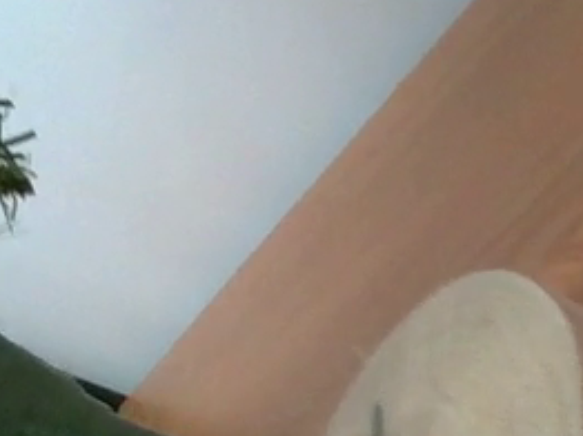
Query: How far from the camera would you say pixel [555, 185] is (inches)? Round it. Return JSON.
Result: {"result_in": 10}
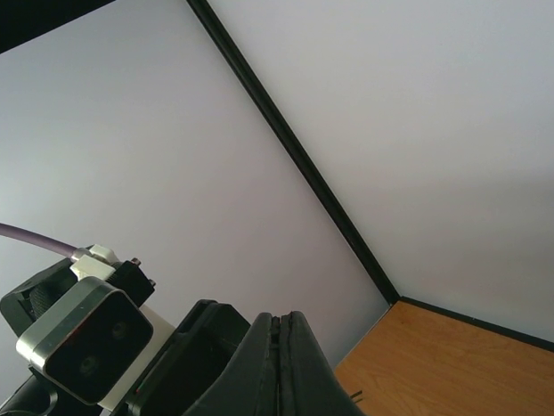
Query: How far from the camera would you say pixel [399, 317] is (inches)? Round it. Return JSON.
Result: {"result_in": 33}
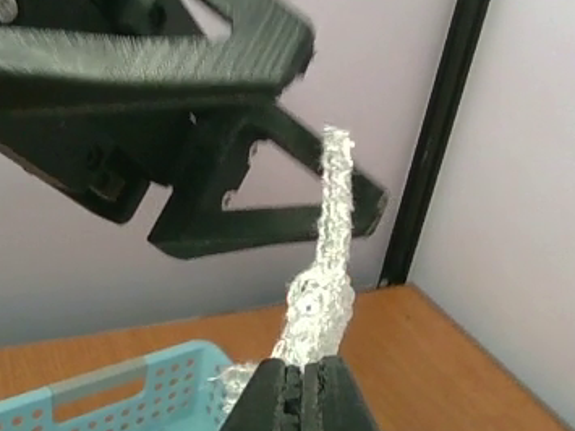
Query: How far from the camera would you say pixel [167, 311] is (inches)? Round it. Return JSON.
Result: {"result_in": 32}
